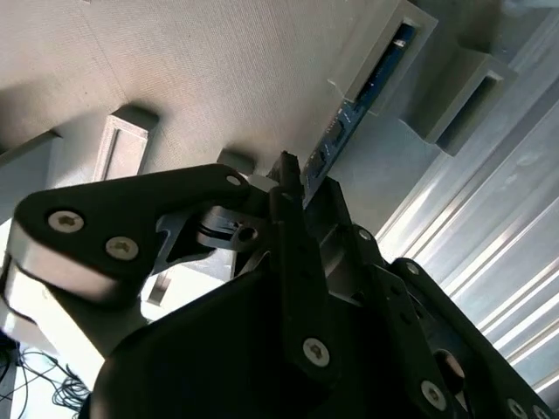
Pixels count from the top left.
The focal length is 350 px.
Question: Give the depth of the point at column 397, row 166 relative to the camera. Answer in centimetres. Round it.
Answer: 16 cm.

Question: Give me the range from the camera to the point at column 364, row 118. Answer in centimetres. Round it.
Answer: 15 cm.

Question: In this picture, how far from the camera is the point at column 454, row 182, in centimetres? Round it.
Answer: 17 cm.

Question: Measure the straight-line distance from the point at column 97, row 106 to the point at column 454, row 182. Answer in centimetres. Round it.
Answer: 17 cm.

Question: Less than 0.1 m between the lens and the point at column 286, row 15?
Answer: Nope.

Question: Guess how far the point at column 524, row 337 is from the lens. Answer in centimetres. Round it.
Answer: 23 cm.

